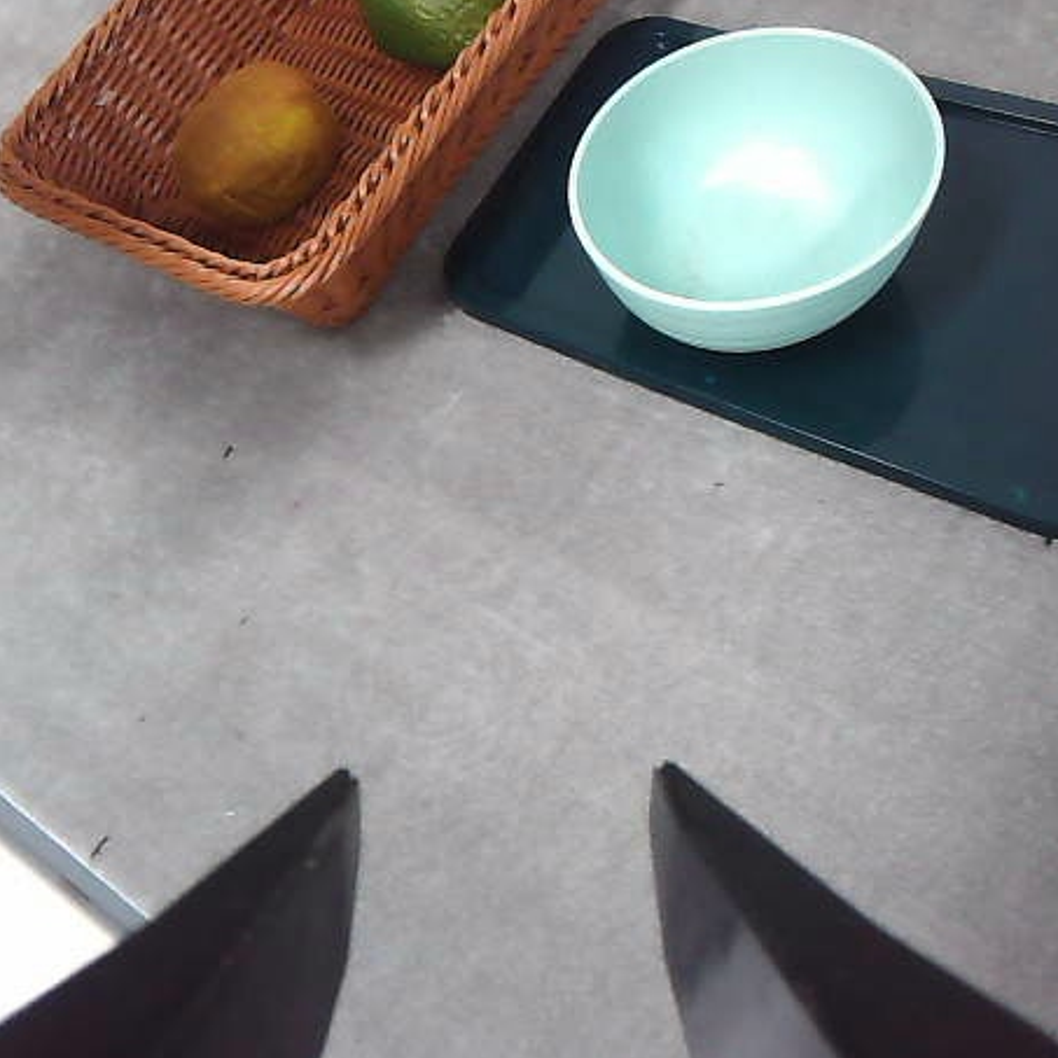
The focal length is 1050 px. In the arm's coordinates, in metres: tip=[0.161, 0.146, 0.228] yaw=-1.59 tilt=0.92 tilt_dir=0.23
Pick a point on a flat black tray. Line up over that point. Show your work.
Flat black tray: pixel (1054, 321)
Going straight down, the gripper lands at: (724, 1004)
Gap right in the picture ≈ 0.130 m
Gap up in the picture ≈ 0.210 m
Picture right, in the arm's axes = (cos(yaw), sin(yaw)) = (cos(-1.59), sin(-1.59)) = (-0.019, -1.000)
Picture up, in the arm's axes = (-sin(yaw), cos(yaw)) = (1.000, -0.019)
Move = gap right × picture right + gap up × picture up = 0.130 × (-0.019, -1.000) + 0.210 × (1.000, -0.019) = (0.208, -0.134) m
Target = tip + move = (0.161, 0.146) + (0.208, -0.134) = (0.369, 0.012) m
Length of the move = √(0.208² + (-0.134)²) = 0.247 m
Lined up before moving (within 0.02 m)? 0.247 ≥ 0.02, so no
